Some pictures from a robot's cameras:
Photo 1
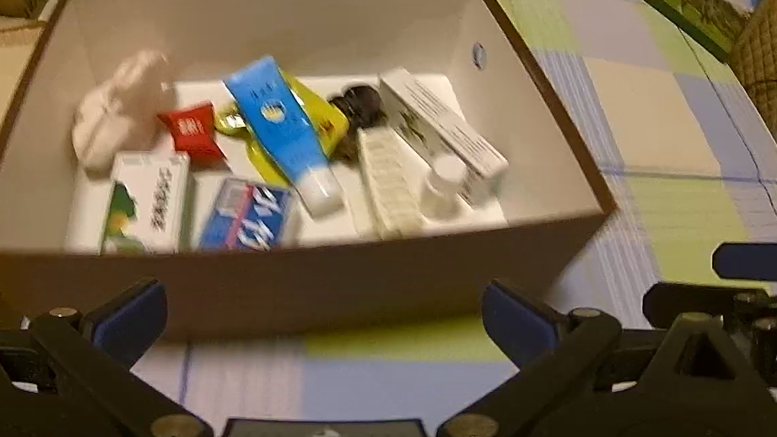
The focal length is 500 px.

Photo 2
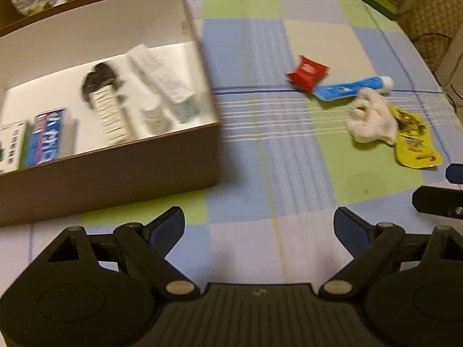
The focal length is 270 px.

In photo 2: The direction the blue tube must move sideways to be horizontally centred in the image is left.
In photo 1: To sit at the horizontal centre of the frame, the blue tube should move right.
